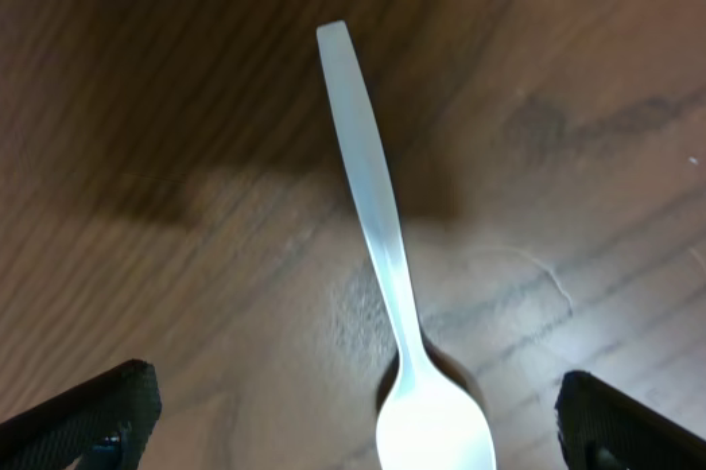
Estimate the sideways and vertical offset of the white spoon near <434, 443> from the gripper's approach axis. 2.8 centimetres to the right; 5.8 centimetres down
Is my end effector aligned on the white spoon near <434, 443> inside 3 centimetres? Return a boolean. False
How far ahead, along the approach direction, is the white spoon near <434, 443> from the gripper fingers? 3.8 centimetres
